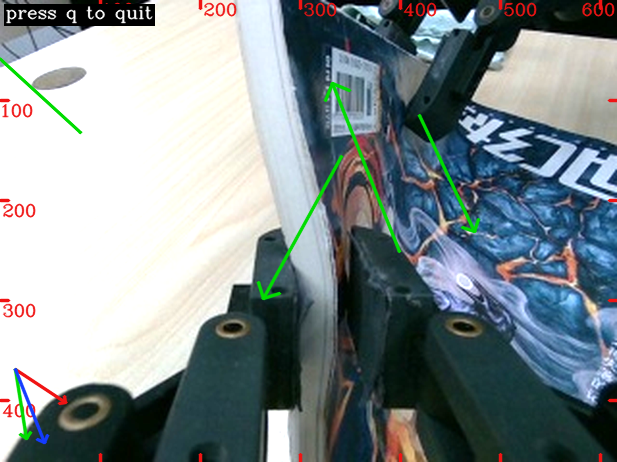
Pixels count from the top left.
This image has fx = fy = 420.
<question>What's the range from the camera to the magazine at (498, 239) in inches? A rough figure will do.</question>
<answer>8</answer>
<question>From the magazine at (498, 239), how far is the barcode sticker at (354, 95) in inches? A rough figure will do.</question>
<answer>5</answer>
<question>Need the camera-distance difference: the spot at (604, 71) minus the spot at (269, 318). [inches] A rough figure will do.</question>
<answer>10</answer>
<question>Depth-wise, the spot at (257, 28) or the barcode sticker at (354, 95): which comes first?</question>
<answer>spot at (257, 28)</answer>
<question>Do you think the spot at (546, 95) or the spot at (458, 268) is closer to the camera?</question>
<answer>spot at (458, 268)</answer>
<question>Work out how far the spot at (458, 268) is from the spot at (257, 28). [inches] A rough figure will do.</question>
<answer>6</answer>
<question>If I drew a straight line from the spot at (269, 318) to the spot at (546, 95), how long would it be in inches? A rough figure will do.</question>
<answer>13</answer>
